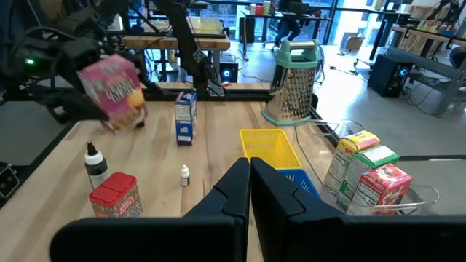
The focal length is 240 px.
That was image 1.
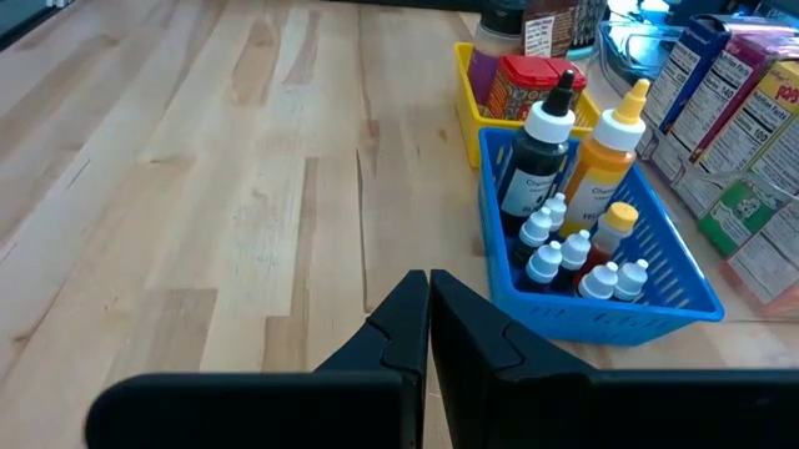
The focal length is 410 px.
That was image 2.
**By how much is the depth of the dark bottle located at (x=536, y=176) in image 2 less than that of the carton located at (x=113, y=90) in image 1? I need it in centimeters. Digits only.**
12.0

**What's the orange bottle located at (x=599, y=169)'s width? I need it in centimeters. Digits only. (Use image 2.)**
3.4

